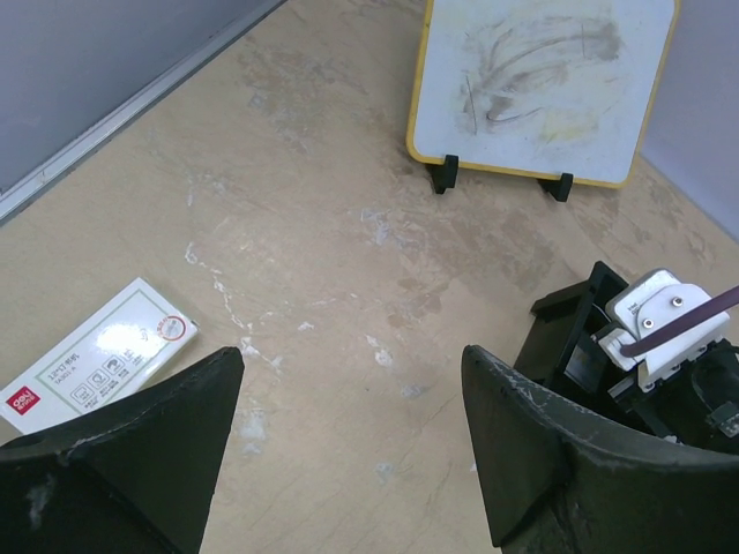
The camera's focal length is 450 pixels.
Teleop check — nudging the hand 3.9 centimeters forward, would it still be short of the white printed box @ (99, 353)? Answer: Yes
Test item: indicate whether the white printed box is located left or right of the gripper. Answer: Left
